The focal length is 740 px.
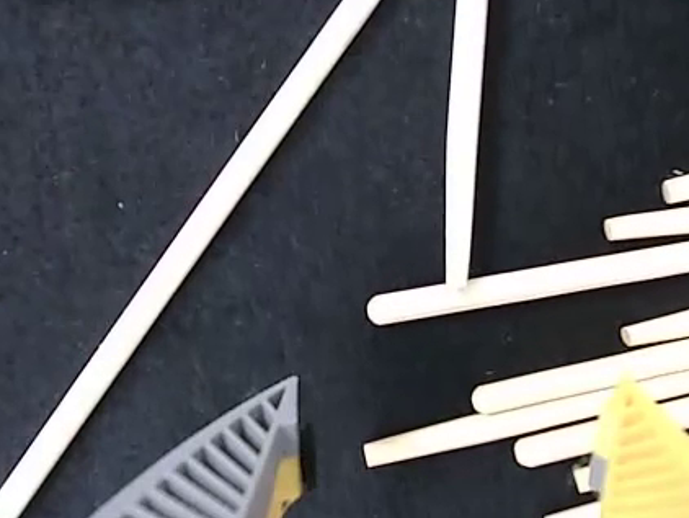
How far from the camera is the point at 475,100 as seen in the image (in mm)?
142

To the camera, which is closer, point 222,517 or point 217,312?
point 222,517

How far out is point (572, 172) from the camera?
140 millimetres

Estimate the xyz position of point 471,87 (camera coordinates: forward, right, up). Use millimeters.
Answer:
(142, 24, 32)

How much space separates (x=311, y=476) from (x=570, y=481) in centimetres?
4.9

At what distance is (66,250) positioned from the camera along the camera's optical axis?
0.147 m

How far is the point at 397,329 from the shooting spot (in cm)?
14.2

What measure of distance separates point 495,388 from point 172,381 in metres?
0.062

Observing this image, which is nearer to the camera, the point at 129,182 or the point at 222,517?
the point at 222,517

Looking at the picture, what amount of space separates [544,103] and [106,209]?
0.284 feet

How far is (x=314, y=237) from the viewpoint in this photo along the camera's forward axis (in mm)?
143

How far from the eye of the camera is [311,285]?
14.3 cm

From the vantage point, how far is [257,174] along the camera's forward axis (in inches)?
5.68

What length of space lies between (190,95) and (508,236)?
0.220ft

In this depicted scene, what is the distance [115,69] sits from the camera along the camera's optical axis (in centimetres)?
14.7

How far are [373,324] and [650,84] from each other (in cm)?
6.8

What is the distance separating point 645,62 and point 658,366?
56mm

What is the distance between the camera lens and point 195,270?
5.70 inches

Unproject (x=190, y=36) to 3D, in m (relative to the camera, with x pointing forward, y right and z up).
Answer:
(0.146, -0.030, 0.043)

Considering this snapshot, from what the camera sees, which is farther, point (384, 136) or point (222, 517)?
point (384, 136)

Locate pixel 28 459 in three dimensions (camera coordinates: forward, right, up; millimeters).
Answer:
(146, -62, -40)
